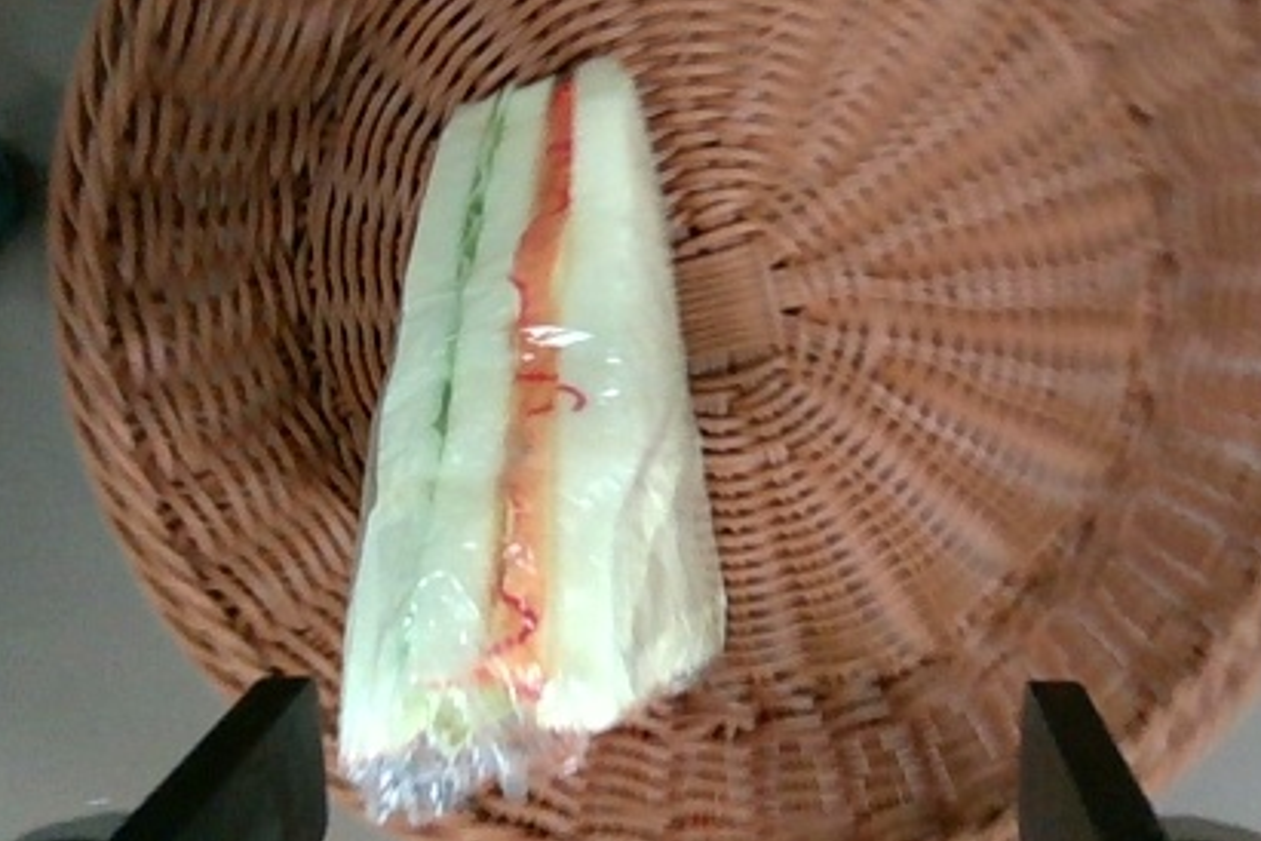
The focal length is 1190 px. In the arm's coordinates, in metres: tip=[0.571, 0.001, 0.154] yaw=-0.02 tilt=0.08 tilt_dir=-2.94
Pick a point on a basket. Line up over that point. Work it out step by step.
Basket: pixel (1007, 268)
Where the gripper would land: (761, 427)
Gap right in the picture: about 0.060 m
Gap up in the picture: about 0.039 m
Picture right, in the arm's axes = (cos(yaw), sin(yaw)) = (cos(-0.02), sin(-0.02)) = (1.000, -0.020)
Picture up, in the arm's axes = (-sin(yaw), cos(yaw)) = (0.020, 1.000)
Move = gap right * picture right + gap up * picture up = 0.060 * (1.000, -0.020) + 0.039 * (0.020, 1.000) = (0.061, 0.038) m
Goal = tip + move = (0.571, 0.001) + (0.061, 0.038) = (0.632, 0.039) m
Length of the move = sqrt(0.061^2 + 0.038^2) = 0.072 m
Lined up before moving (within 0.02 m)? 0.072 >= 0.02, so no
